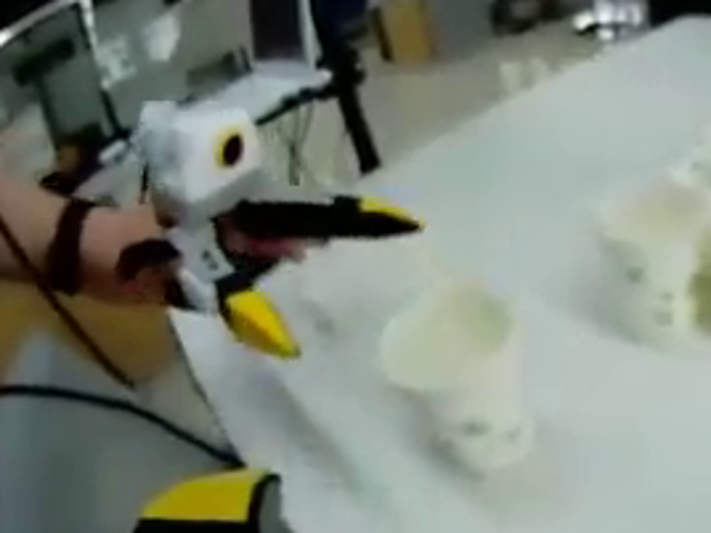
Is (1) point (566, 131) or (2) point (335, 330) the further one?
(1) point (566, 131)

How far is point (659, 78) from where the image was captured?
0.73 meters

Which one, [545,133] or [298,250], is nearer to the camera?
[298,250]

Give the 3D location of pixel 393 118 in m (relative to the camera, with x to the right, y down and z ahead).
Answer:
(0.245, -1.053, 3.964)

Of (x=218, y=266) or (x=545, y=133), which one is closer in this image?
(x=218, y=266)

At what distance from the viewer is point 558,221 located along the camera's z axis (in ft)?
1.61

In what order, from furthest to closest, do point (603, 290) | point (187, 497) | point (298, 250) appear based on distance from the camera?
point (298, 250), point (603, 290), point (187, 497)

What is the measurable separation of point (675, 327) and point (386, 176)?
0.50 meters

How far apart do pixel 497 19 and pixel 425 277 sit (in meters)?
5.08

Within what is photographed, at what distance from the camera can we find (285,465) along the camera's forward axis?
0.37 meters

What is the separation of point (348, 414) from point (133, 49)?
605.8cm

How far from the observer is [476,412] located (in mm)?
270

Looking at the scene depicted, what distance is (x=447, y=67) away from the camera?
477.4cm

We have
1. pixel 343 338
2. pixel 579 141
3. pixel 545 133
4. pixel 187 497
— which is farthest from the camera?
pixel 545 133

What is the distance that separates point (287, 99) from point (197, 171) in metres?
0.34

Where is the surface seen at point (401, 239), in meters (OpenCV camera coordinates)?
(0.048, -0.027, 0.578)

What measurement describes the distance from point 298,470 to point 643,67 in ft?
2.70

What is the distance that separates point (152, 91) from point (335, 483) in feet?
19.74

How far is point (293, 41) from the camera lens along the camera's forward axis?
2.352 ft

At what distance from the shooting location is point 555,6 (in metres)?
4.63

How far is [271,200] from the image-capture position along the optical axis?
41.1 centimetres

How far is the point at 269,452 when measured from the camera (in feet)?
1.27

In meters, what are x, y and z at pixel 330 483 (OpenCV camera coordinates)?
(-0.024, 0.134, 0.340)
